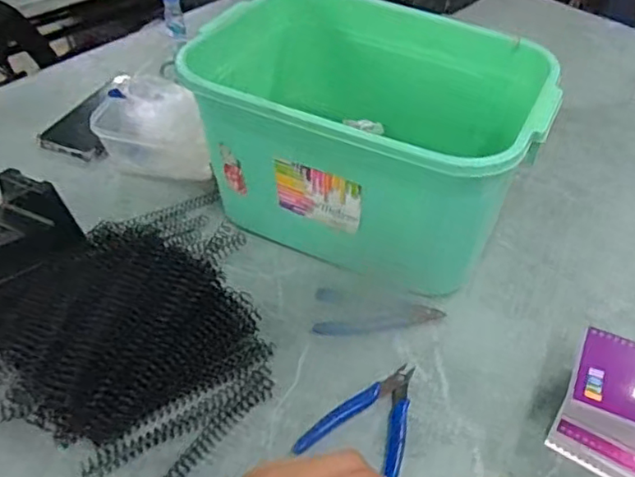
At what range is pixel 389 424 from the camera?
0.50 metres

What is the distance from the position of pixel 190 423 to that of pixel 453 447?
22.2 centimetres

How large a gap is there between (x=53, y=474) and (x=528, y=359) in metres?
0.41

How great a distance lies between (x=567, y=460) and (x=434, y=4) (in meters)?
0.84

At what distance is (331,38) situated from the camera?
71.0 centimetres

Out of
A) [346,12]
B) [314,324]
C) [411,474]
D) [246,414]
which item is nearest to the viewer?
[411,474]

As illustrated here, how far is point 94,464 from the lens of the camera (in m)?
0.49

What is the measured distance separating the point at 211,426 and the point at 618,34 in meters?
0.99

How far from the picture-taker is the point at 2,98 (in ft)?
2.84

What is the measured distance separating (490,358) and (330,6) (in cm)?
43.0

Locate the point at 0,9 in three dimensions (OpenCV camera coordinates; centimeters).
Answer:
(-66.8, -49.0, 138.9)

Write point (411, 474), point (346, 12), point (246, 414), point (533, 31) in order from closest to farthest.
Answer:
1. point (411, 474)
2. point (246, 414)
3. point (346, 12)
4. point (533, 31)

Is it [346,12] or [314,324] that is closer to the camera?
[314,324]

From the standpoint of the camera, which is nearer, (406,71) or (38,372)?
(38,372)

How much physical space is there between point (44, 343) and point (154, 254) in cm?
11.9

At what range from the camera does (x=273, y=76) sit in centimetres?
71.2

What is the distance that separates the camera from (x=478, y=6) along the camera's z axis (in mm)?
1118

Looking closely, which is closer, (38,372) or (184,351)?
(38,372)

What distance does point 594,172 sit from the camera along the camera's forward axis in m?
0.75

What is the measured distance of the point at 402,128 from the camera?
2.399ft

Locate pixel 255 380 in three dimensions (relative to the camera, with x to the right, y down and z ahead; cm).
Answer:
(-5.1, 12.6, 53.3)

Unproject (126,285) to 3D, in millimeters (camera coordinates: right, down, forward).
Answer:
(-155, 40, 516)

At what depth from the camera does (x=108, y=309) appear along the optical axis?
49.5 cm
